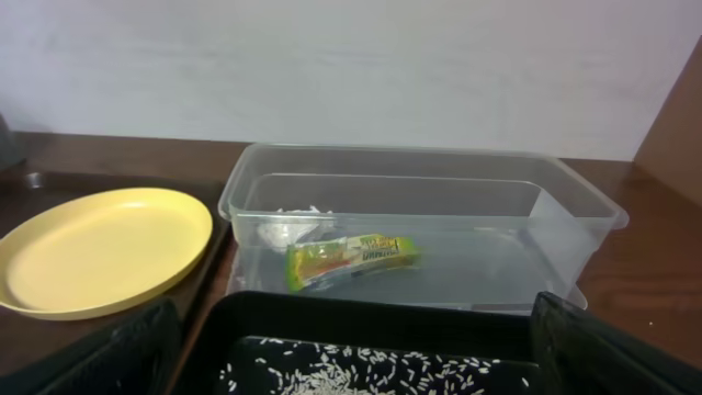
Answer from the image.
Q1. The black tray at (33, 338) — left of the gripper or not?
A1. yes

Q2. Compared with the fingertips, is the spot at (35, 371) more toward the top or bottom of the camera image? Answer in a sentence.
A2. The spot at (35, 371) is nearer the bottom of the camera image than the fingertips.

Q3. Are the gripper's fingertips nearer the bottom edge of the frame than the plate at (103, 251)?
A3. Yes.

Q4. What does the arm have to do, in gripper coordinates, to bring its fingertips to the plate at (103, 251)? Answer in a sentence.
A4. It's 24.2 cm to the left, 12.4 cm down and 22.0 cm forward in the gripper's frame.

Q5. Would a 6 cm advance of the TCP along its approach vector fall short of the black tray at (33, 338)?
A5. yes

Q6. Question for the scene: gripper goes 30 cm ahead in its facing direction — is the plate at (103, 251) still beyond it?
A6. no

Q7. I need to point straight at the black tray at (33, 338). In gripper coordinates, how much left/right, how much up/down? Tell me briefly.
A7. It's 23.6 cm to the left and 13.6 cm down.

